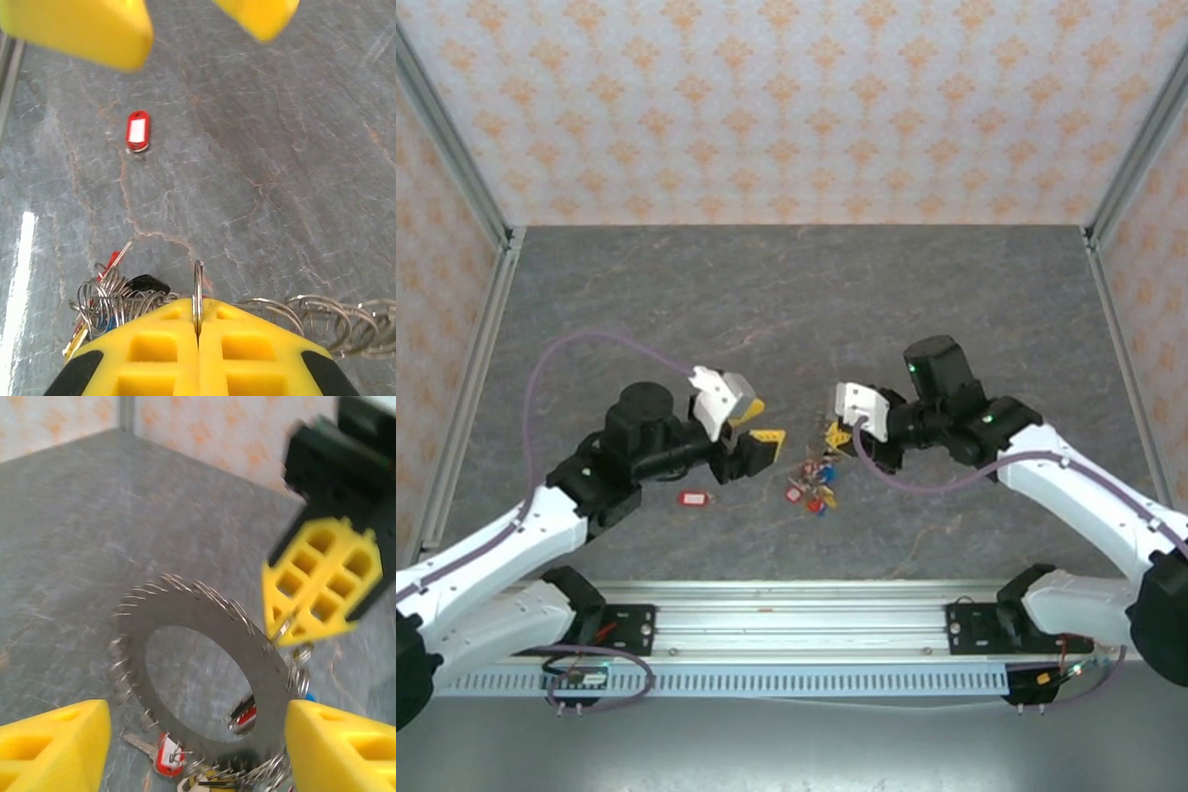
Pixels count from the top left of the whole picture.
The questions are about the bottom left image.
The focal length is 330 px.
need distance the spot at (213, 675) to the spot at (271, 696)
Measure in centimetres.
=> Looks like 16.2 centimetres.
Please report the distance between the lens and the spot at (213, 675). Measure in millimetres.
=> Roughly 331 millimetres from the viewpoint.
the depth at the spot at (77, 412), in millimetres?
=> I'd say 678 millimetres.
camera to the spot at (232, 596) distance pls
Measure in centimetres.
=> The spot at (232, 596) sits about 41.7 centimetres away.
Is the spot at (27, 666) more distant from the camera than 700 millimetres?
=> no
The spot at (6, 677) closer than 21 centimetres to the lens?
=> no
